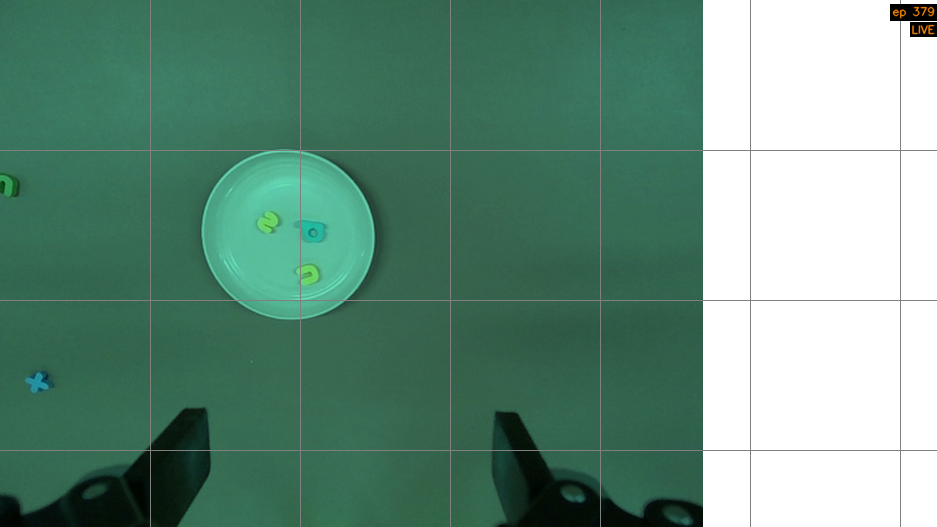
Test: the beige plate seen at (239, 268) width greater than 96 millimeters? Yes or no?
yes
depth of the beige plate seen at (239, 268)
578 millimeters
